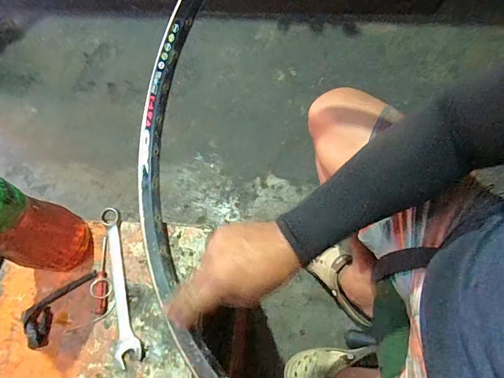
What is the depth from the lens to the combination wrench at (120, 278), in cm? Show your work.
Opposite edges: (109, 207), (125, 369)
Physical span parallel to the image plane ≈ 21.5 cm
Span in the image = √((125 - 109)² + (369 - 207)²) = 163 px
Focal length ≈ 360 px
Depth = focal length · physical span / span in the image = 360 · 21.5 / 163 = 47.5 cm
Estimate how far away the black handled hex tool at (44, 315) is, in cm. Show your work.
Opposite edges: (93, 270), (35, 349)
Physical span parallel to the image plane ≈ 12.7 cm
Span in the image = √((93 - 35)² + (349 - 270)²) = 98 px
Depth = focal length · physical span / span in the image = 360 · 12.7 / 98 = 46.7 cm
